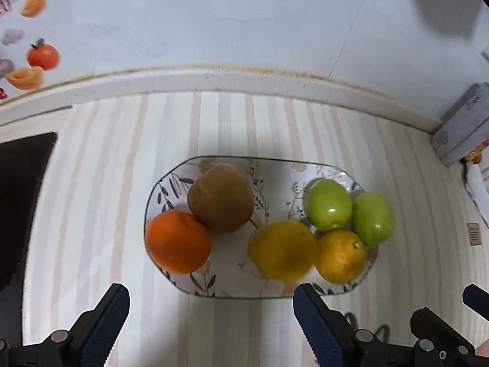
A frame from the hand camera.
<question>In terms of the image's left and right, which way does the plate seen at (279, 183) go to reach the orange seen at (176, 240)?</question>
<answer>left</answer>
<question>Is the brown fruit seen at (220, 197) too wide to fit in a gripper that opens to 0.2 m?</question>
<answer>no</answer>
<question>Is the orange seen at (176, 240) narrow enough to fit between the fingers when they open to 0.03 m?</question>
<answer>no</answer>
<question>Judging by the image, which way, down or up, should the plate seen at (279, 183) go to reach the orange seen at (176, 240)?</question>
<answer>down</answer>
